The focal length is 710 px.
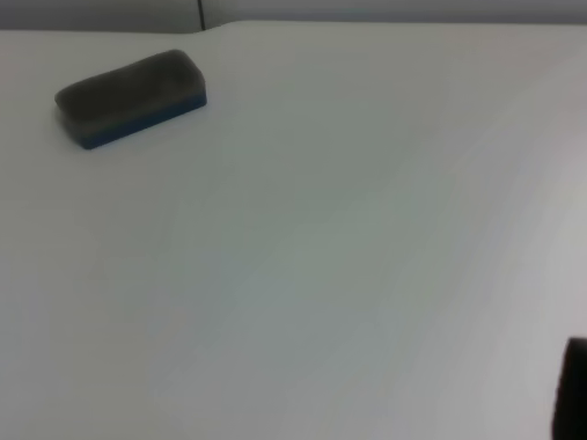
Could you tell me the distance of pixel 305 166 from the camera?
52.3cm

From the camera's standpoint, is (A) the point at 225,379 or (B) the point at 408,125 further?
(B) the point at 408,125

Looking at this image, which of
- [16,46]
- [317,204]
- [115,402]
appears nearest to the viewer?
[115,402]

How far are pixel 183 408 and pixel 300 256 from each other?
0.126 metres

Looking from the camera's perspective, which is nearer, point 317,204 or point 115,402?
point 115,402

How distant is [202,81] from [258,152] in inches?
3.25

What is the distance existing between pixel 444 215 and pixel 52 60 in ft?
1.178

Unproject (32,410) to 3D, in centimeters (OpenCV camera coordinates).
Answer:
(-14.7, 10.8, 40.4)

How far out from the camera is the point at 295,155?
53.0 cm

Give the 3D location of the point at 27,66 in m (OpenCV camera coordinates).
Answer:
(-0.224, -0.129, 0.611)

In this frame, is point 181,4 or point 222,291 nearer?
point 222,291

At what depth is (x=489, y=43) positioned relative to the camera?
610 mm

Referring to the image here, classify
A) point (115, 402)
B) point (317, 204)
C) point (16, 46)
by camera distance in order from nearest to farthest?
point (115, 402), point (317, 204), point (16, 46)

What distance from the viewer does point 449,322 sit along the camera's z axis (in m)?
0.431

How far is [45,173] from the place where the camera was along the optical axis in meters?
0.526

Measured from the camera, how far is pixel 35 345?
1.415 feet

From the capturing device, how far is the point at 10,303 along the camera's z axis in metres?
0.452

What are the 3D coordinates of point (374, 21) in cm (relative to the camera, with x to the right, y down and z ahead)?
(7.5, -18.4, 66.7)

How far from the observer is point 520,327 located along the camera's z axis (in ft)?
1.398

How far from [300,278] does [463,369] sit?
11.6 centimetres

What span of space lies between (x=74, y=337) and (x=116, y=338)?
0.026 m

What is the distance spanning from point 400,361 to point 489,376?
5.1cm

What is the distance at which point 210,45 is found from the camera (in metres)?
0.625
